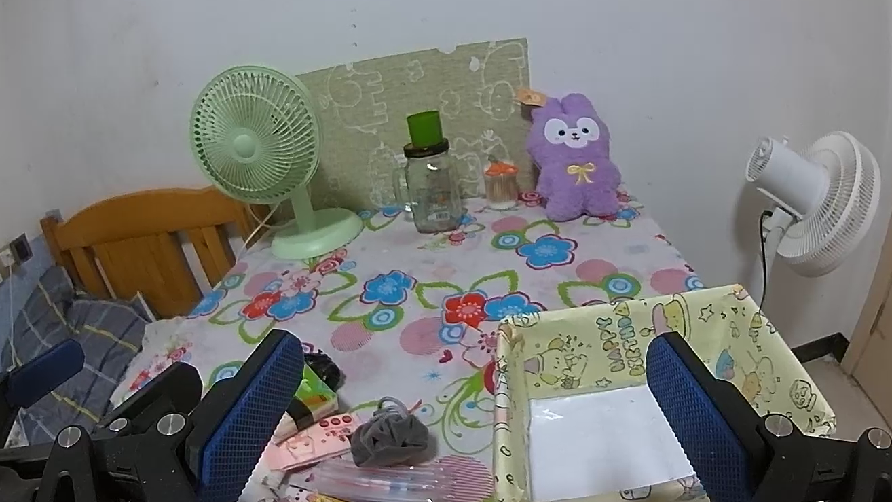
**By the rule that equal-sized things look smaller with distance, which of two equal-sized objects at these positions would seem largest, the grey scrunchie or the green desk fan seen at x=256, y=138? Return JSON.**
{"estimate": "the grey scrunchie"}

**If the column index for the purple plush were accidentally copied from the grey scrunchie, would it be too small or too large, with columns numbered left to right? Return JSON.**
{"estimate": "too small"}

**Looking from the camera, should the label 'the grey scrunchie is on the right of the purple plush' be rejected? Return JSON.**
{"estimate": "yes"}

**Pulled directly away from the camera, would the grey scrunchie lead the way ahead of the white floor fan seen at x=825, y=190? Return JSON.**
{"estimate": "no"}

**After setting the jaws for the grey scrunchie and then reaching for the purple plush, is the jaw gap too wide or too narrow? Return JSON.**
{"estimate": "too narrow"}

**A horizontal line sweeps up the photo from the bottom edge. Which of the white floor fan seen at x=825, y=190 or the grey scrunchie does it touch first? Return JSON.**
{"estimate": "the grey scrunchie"}

